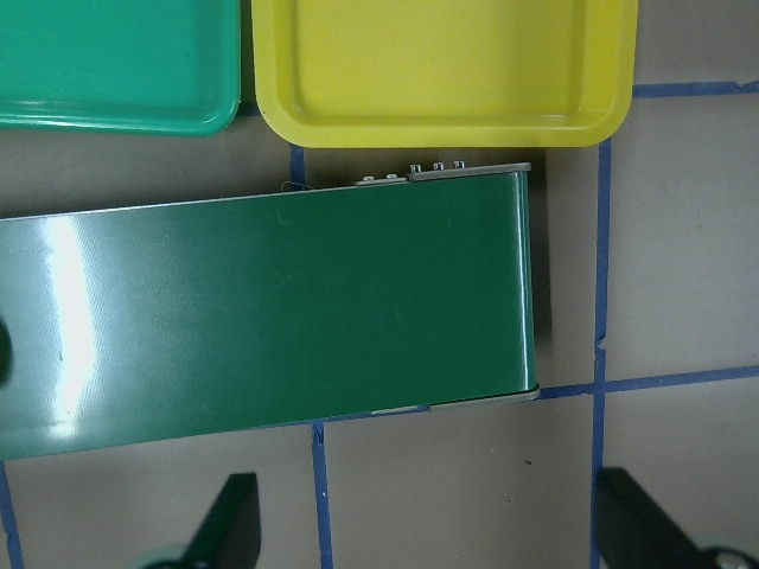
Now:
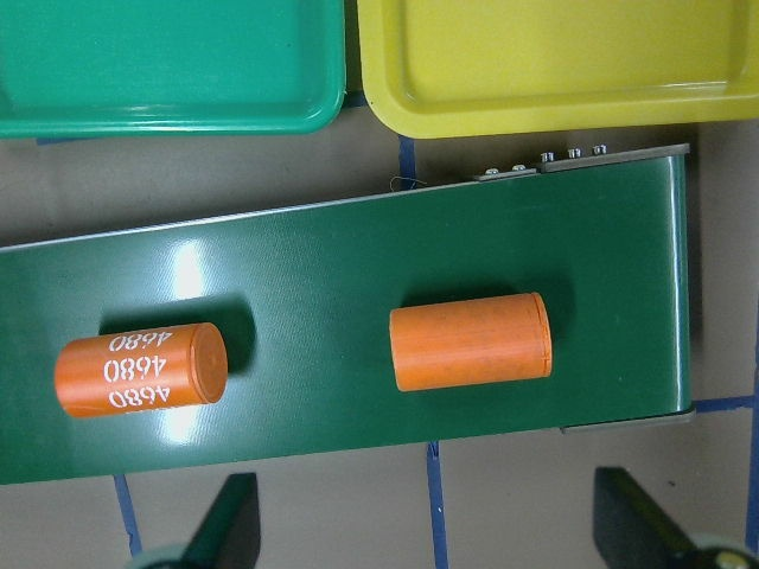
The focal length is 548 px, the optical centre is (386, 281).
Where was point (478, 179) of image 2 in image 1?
[356, 184]
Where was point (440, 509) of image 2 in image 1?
[324, 493]
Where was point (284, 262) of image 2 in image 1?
[176, 252]
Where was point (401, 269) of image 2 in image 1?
[286, 262]
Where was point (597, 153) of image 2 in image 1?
[457, 167]
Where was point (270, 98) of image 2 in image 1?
[169, 103]
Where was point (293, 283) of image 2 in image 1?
[184, 273]
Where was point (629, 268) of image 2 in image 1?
[482, 265]
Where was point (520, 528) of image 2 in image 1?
[397, 507]
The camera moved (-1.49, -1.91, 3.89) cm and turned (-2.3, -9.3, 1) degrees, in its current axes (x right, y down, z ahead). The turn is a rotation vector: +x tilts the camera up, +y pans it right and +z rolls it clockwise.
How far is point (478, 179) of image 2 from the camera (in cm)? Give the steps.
Same point in image 1: (356, 184)
Lens distortion: small
Corrected for the turn = (356, 184) rotated by (2.3, 9.3, -1) degrees = (443, 160)
Shift in x = 443 - 478 = -35 px
Pixels from centre = 443 - 386 = 57 px
Depth = (focal length × move right - pixels from centre × move ahead) / shift = (548 × (-1.49) - 57 × 3.89) / (-35) = (-816.52 - 221.73) / (-35) = -1038.25 / (-35) = 29.7 cm
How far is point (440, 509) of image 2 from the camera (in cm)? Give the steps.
Same point in image 1: (324, 493)
Lens distortion: small
Corrected for the turn = (324, 493) rotated by (2.3, 9.3, -1) degrees = (417, 467)
Shift in y = 467 - 509 = -42 px
Pixels from centre = 467 - 281 = 186 px
Depth = (focal length × move down - pixels from centre × move ahead) / shift = (548 × (-1.91) - 186 × 3.89) / (-42) = (-1046.68 - 723.54) / (-42) = -1770.22 / (-42) = 42.1 cm
